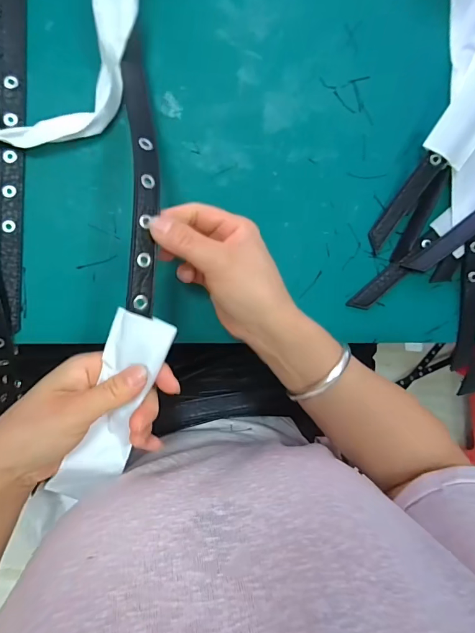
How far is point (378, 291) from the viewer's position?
385 mm

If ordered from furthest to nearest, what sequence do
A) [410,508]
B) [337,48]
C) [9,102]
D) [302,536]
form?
1. [337,48]
2. [9,102]
3. [410,508]
4. [302,536]

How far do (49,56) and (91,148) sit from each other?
82 millimetres

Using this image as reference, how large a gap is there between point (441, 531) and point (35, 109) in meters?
0.456

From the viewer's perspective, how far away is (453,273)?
39.4cm

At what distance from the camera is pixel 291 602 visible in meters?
0.195

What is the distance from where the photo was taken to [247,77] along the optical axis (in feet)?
1.167

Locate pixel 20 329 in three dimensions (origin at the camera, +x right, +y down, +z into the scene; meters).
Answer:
(-0.193, 0.011, 0.350)

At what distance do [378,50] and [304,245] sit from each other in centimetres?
19.5

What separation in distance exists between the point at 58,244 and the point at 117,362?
0.139 metres

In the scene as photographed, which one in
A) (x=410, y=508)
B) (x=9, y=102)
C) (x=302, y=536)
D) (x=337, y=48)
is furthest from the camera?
(x=337, y=48)

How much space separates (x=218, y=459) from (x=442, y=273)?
0.284m

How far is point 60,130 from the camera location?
0.327 m

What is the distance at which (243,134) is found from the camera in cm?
36.0

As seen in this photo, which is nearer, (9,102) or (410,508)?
(410,508)

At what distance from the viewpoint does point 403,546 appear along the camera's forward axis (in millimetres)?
229

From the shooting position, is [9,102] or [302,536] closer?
[302,536]

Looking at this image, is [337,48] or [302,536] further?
[337,48]

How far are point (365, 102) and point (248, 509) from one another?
0.364 m

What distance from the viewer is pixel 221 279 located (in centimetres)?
27.5

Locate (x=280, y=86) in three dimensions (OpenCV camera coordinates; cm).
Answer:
(4.0, -21.1, 36.1)

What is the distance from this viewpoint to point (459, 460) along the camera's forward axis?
13.01 inches

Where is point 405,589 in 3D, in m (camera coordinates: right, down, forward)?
(0.086, 0.140, 0.202)
